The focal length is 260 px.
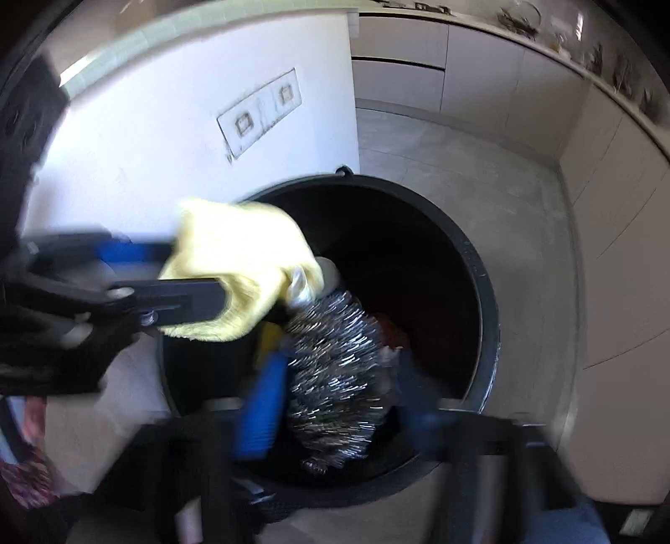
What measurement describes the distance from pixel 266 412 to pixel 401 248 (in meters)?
0.187

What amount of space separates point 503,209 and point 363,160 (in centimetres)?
74.6

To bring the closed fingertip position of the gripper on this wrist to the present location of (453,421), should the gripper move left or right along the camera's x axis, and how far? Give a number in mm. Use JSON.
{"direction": "right", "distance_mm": 36}

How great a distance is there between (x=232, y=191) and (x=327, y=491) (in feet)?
1.215

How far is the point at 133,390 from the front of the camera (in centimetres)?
40.3

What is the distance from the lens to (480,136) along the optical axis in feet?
4.132

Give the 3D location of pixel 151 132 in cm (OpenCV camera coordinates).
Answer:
(-19.5, -16.4, 18.0)

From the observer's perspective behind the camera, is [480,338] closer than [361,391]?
No

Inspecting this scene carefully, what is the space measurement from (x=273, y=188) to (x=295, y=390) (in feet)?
0.565

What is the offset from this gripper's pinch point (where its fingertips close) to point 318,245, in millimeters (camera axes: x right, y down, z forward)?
(-21, -84, 147)

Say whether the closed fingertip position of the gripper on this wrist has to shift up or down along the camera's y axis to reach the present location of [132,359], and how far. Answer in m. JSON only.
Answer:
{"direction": "down", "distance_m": 0.114}

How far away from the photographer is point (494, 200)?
1016 millimetres

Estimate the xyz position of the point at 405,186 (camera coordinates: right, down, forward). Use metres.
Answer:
(0.319, -0.476, 1.093)

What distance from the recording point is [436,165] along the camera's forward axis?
1.148 m

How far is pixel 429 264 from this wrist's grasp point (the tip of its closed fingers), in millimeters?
120

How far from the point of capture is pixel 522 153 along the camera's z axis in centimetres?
117.2

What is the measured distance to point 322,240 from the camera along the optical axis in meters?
0.271

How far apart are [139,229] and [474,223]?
3.680 feet

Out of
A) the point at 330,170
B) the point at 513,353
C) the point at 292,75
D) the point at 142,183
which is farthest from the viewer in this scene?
the point at 513,353

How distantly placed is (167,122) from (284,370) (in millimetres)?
284

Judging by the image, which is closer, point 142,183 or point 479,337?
point 479,337

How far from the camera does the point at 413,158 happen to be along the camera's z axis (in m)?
1.183

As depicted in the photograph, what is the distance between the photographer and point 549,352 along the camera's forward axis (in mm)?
689

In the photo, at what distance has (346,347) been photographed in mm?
105

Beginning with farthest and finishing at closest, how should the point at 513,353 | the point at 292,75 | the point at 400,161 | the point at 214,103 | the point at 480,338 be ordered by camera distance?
the point at 400,161 > the point at 513,353 > the point at 292,75 > the point at 214,103 > the point at 480,338

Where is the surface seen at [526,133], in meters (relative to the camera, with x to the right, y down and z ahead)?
(1.164, -0.956, 1.033)
